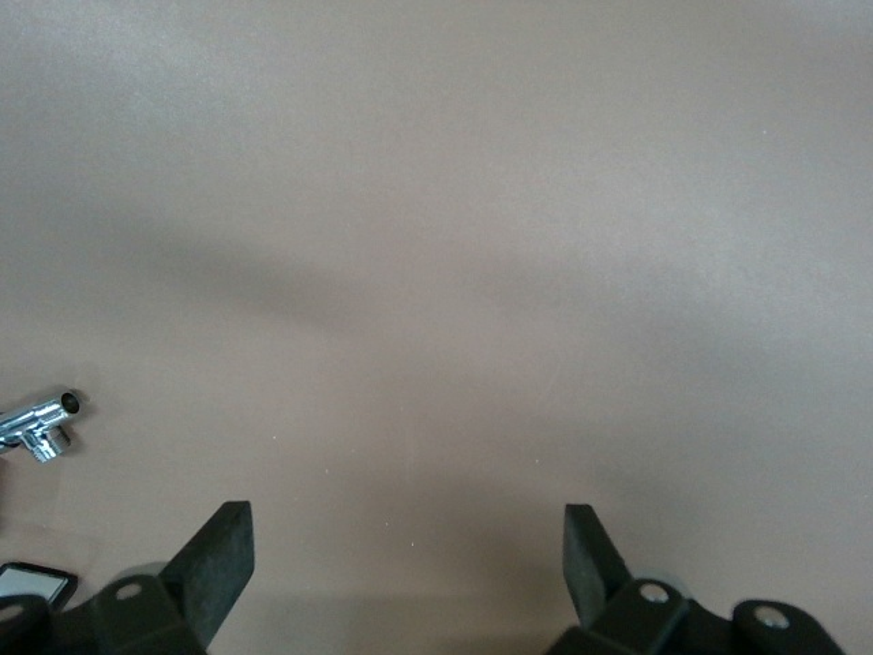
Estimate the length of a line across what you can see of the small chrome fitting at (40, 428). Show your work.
Actual size ≈ 3.8 cm
Opposite edges: (32, 405), (52, 459)
Size in the image = √((52 - 32)² + (459 - 405)²) = 58 px
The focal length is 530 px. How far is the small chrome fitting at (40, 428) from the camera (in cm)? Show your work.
Distance from the camera = focal length × actual size / size in the image = 530 × 3.8 / 58 = 34.7 cm
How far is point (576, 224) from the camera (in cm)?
32.6
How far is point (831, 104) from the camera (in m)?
0.314
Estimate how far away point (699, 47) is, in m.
0.301
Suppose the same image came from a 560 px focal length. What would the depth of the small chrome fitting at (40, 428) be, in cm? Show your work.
Distance from the camera = focal length × actual size / size in the image = 560 × 3.8 / 58 = 36.7 cm
